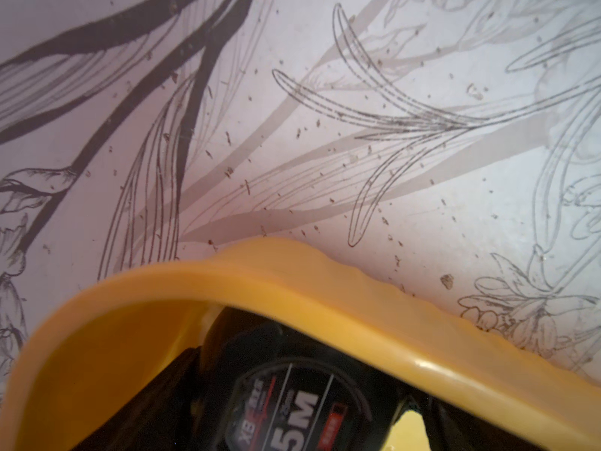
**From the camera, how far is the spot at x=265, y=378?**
About 7.4 cm.

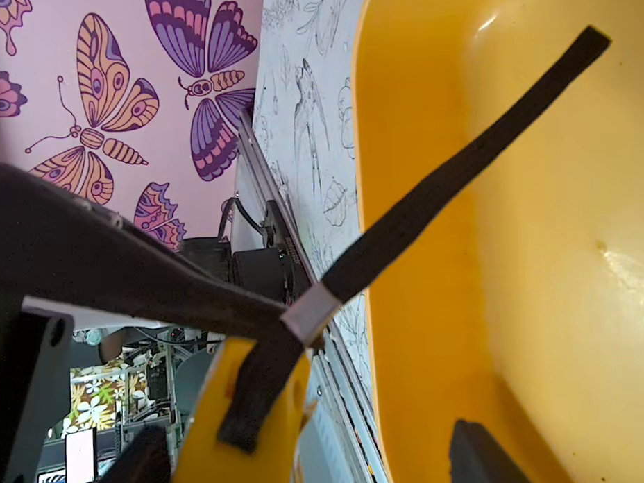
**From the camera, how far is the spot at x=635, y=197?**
About 17.1 cm.

